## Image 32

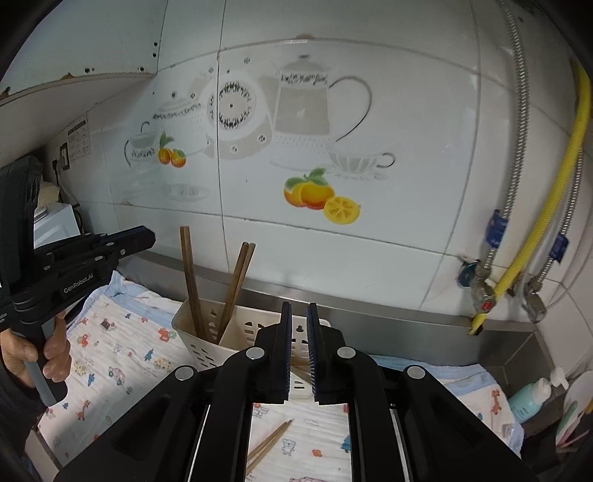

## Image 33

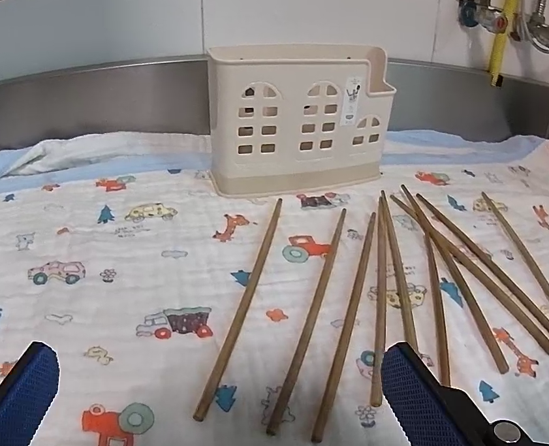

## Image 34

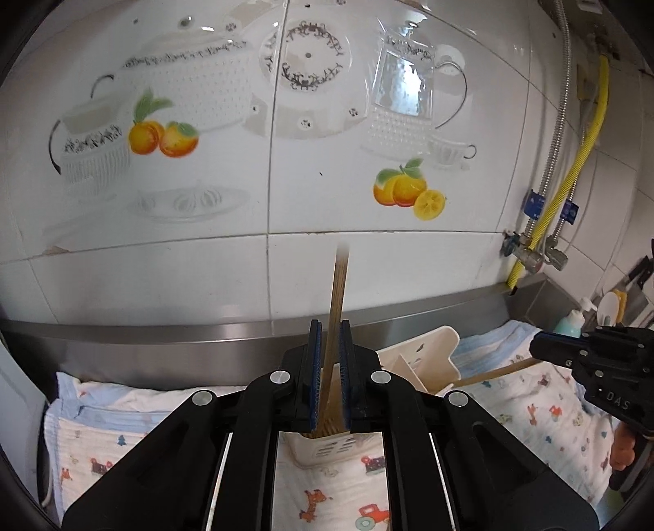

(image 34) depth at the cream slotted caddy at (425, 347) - 26.4 cm
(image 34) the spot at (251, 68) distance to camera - 14.5 cm
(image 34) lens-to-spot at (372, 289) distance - 31.1 cm
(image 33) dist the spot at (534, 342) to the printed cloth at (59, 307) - 38.6 cm
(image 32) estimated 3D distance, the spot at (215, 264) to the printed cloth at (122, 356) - 28.1 cm
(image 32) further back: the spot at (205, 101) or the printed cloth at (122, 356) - The printed cloth at (122, 356)
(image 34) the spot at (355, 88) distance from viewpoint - 17.7 cm
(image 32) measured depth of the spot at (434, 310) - 32.0 cm
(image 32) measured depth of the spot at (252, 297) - 37.1 cm
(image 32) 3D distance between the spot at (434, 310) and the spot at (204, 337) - 37.0 cm
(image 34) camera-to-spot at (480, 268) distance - 36.8 cm
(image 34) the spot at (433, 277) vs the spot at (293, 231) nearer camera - The spot at (293, 231)
